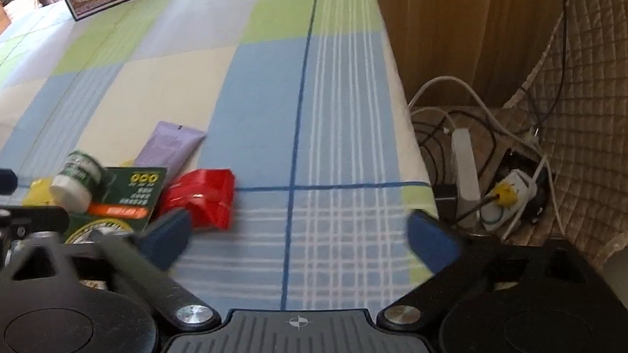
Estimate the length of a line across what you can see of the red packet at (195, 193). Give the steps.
True span ≈ 3.9 cm
Edge pixels: (194, 228), (197, 169)
Span in pixels = √((197 − 194)² + (228 − 169)²) = 59 px
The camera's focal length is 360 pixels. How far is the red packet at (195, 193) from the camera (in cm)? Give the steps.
Depth = focal length × true span ÷ span in pixels = 360 × 3.9 ÷ 59 = 23.8 cm
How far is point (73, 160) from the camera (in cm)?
21.3
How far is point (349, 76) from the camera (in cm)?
30.6
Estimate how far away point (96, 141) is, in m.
0.301
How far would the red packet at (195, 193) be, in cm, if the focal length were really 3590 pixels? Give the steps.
Depth = focal length × true span ÷ span in pixels = 3590 × 3.9 ÷ 59 = 237.3 cm
